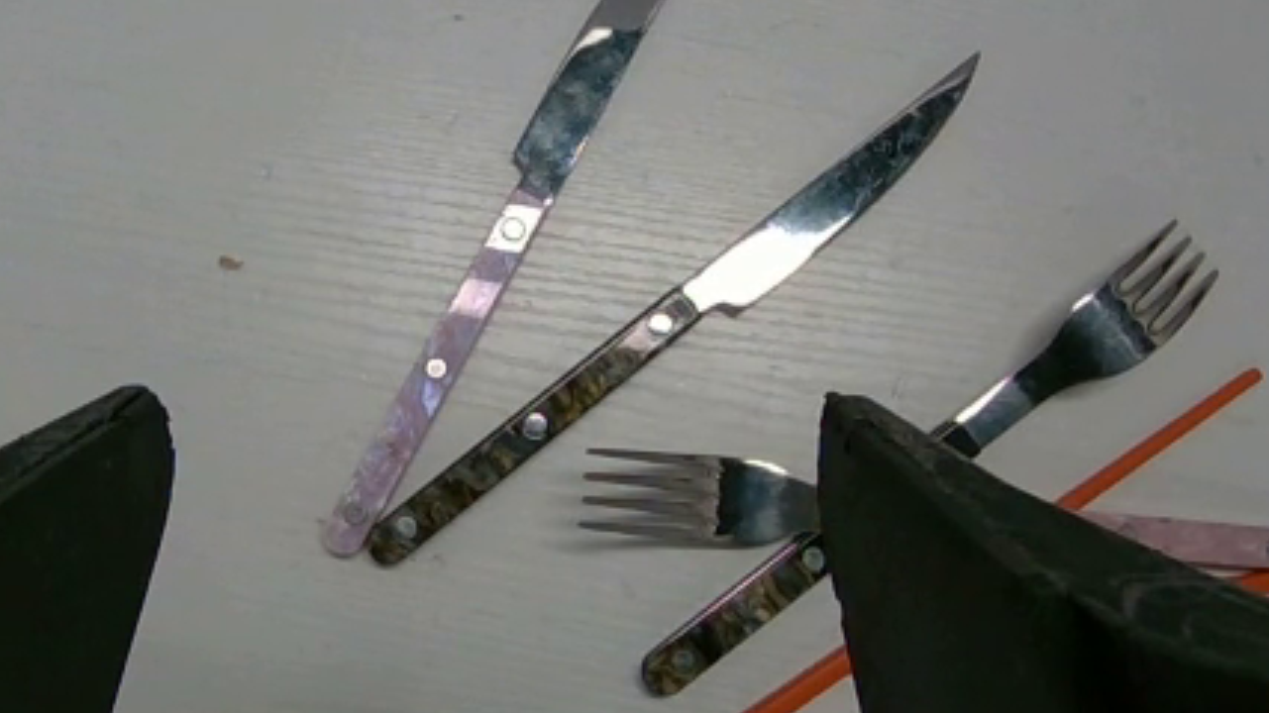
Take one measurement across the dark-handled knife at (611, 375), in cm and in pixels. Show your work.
Physical span ~ 21.9 cm
Edge pixels: (375, 559), (956, 107)
Span in the image = sqrt((956 - 375)**2 + (559 - 107)**2) = 736 px
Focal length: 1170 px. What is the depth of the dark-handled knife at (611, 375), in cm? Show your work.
Depth = focal length * physical span / span in the image = 1170 * 21.9 / 736 = 34.8 cm
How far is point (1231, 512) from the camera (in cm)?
33.8
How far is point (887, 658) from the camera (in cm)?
11.9
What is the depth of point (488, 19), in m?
0.357
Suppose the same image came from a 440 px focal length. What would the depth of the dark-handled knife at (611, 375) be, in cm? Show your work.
Depth = focal length * physical span / span in the image = 440 * 21.9 / 736 = 13.1 cm
